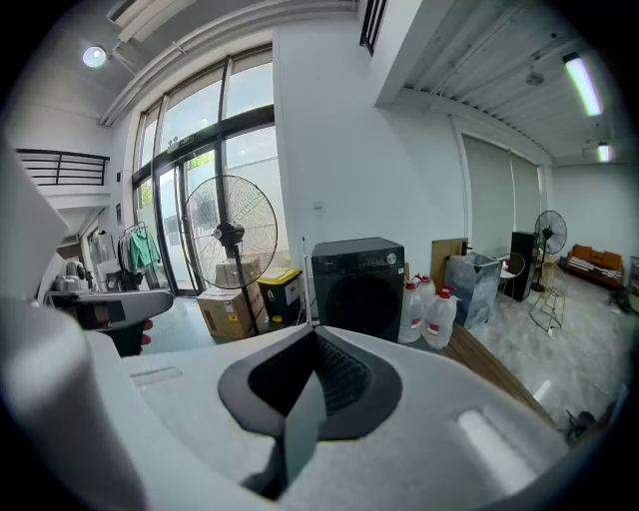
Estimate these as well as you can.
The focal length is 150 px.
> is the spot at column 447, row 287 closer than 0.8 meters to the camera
No.
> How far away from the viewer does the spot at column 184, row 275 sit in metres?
2.36 meters.
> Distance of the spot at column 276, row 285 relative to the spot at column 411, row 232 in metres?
1.59 meters.
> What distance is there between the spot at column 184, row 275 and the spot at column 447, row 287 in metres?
3.94 meters.
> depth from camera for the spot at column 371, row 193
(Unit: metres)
1.48 meters.
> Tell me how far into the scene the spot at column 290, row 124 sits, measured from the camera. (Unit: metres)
1.35 meters.
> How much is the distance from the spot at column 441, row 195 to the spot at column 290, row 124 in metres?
1.93 meters.
